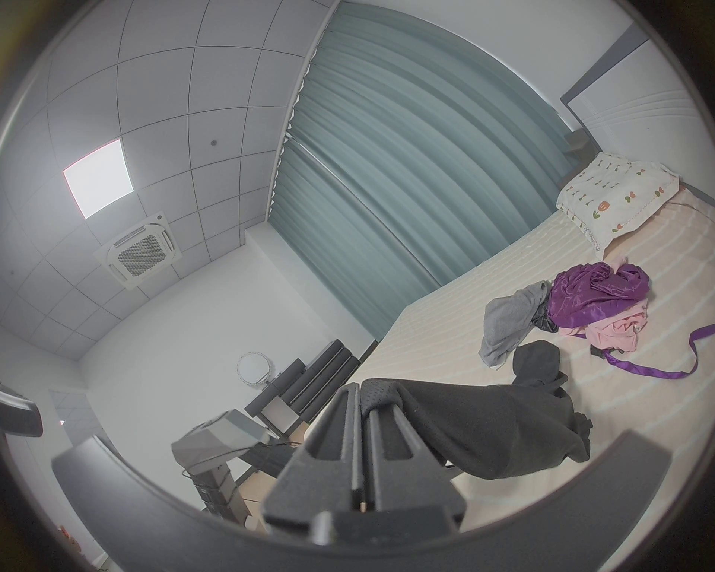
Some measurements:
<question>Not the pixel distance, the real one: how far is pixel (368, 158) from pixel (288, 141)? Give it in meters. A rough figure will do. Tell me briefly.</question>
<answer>Estimated: 1.2 m.</answer>
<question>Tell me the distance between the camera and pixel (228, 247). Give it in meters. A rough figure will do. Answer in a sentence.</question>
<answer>Pixel (228, 247) sits about 2.9 m away.</answer>
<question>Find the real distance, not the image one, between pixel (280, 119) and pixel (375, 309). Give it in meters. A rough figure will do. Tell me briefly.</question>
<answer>About 2.7 m, straight-line.</answer>
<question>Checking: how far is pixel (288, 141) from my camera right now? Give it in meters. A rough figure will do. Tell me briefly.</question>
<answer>2.0 m.</answer>
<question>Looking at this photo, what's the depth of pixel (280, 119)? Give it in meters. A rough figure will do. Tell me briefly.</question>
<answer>Estimated at 1.7 m.</answer>
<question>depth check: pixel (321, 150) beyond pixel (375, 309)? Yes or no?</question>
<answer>No.</answer>
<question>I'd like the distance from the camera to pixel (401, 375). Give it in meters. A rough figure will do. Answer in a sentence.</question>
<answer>It's roughly 0.9 m from the lens.</answer>
